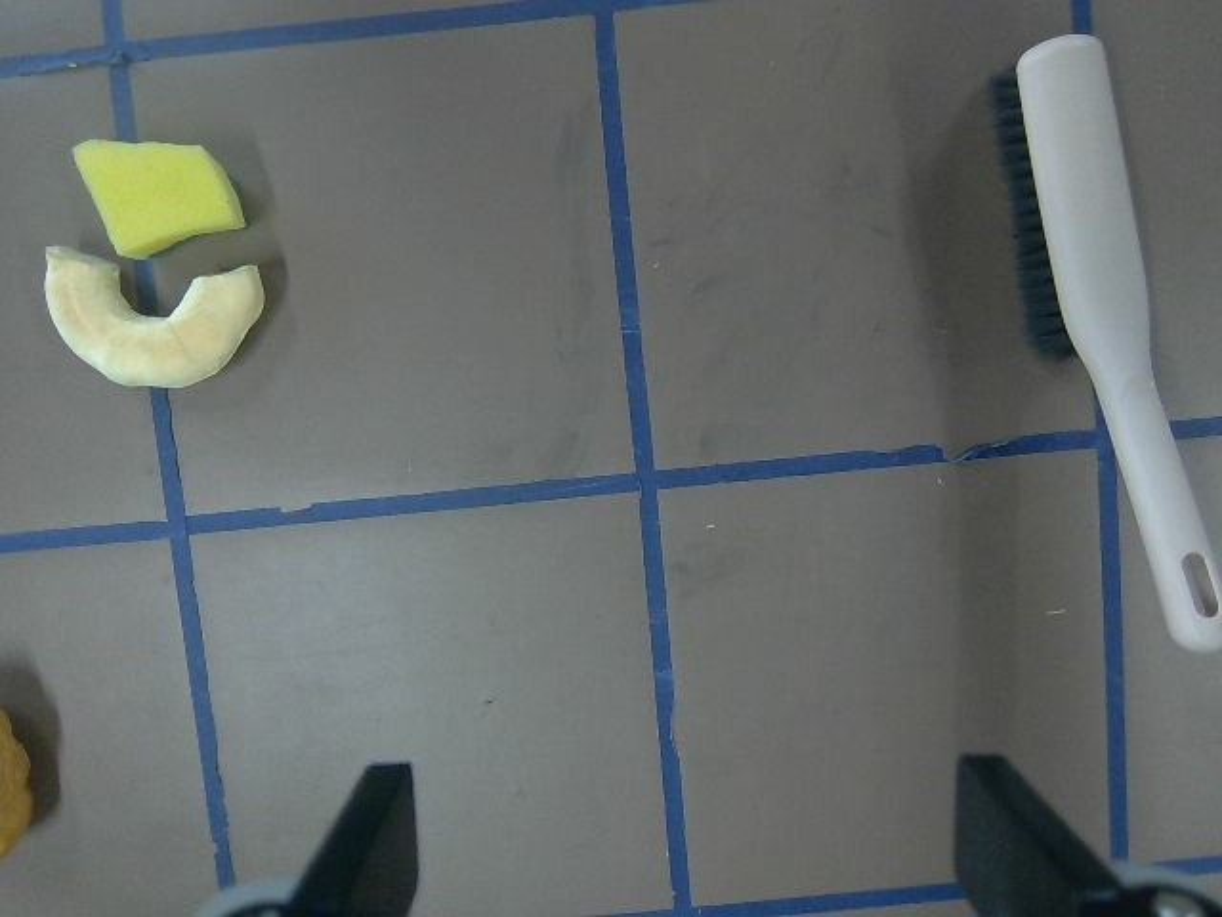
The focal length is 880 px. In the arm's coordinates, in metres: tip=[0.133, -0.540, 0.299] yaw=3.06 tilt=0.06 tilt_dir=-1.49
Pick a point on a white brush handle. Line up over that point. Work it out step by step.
White brush handle: pixel (1089, 218)
Where the gripper would land: (646, 550)
Offset right in the picture ≈ 0.197 m
Offset up in the picture ≈ 0.155 m
Picture right, in the arm's axes = (cos(yaw), sin(yaw)) = (cos(3.06), sin(3.06)) = (-0.997, 0.082)
Picture up, in the arm's axes = (-sin(yaw), cos(yaw)) = (-0.082, -0.997)
Move = offset right · picture right + offset up · picture up = 0.197 · (-0.997, 0.082) + 0.155 · (-0.082, -0.997) = (-0.209, -0.138) m
Target = tip + move = (0.133, -0.540) + (-0.209, -0.138) = (-0.076, -0.678) m
Length of the move = √((-0.209)² + (-0.138)²) = 0.250 m
Lined up already (within 0.02 m)? 0.250 ≥ 0.02, so no
